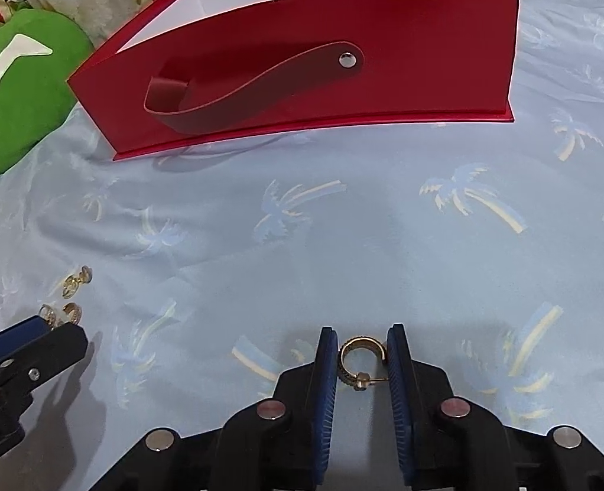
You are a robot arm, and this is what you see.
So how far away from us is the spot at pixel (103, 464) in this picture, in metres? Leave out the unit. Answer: 0.123
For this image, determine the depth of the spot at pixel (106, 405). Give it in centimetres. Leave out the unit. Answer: 14.2
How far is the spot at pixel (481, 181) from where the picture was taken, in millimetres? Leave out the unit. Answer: 167
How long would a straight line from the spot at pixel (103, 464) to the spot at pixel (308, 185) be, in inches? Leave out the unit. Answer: 6.8
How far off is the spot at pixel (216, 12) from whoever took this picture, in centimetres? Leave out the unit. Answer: 39.7
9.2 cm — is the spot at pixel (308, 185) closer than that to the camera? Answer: No
